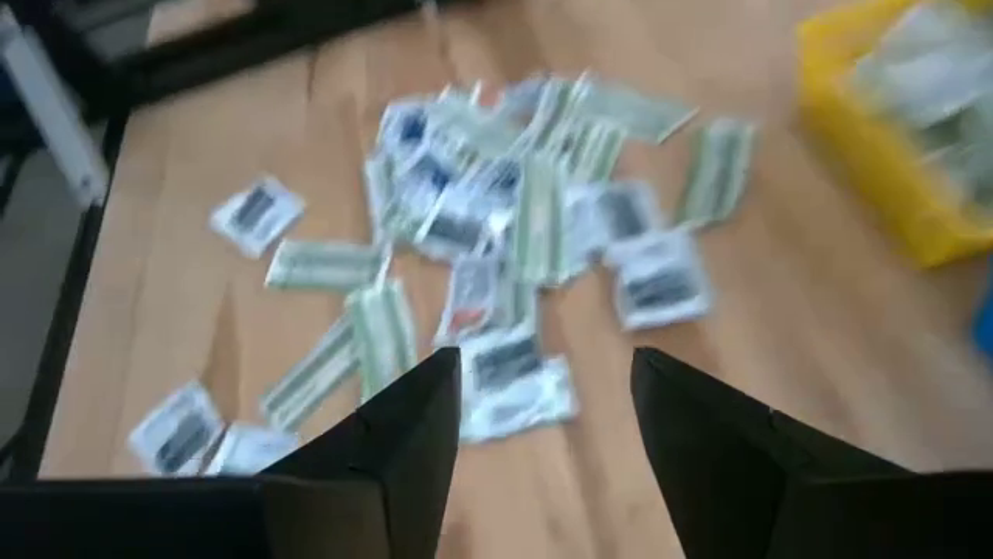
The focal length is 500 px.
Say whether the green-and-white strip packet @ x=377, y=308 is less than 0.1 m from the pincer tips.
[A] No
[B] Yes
[A] No
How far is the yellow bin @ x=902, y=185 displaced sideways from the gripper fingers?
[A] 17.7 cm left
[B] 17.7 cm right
[B] 17.7 cm right
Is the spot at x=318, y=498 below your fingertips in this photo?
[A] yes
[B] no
[A] yes
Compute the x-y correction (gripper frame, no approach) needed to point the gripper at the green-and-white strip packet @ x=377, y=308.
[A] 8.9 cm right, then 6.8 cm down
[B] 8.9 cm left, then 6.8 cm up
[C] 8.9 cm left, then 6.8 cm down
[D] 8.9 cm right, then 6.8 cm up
[C] 8.9 cm left, then 6.8 cm down
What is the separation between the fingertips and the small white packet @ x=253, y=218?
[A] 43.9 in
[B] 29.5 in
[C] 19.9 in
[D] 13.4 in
[D] 13.4 in
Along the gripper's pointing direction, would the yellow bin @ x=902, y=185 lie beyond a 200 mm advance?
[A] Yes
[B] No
[B] No
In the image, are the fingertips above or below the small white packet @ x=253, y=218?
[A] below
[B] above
[A] below
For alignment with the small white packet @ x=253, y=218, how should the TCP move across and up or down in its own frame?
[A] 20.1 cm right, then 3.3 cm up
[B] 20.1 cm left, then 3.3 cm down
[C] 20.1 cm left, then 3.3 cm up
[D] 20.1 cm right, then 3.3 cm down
[B] 20.1 cm left, then 3.3 cm down
